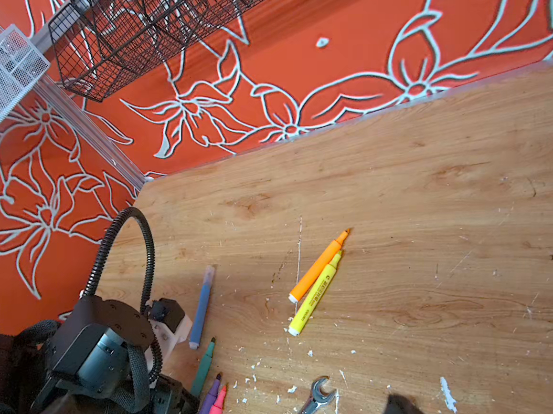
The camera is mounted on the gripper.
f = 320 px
Looking from the camera, should the label 'the orange pen near (299, 291) is on the right of the green pen near (207, 357)' be rejected?
No.
In a mirrored, selfie-style preview of this shot, which way from the green pen near (207, 357) is the orange pen near (299, 291): left or right?
Left.
